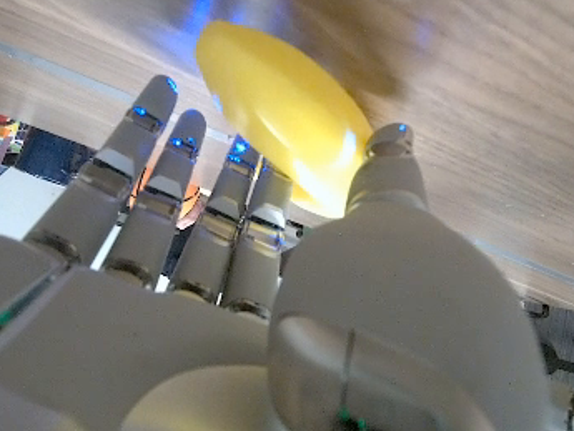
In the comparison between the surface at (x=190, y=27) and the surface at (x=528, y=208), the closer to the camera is the surface at (x=190, y=27).
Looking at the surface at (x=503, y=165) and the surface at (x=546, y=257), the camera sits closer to the surface at (x=503, y=165).
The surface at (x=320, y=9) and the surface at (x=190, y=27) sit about 5.8 cm from each other.
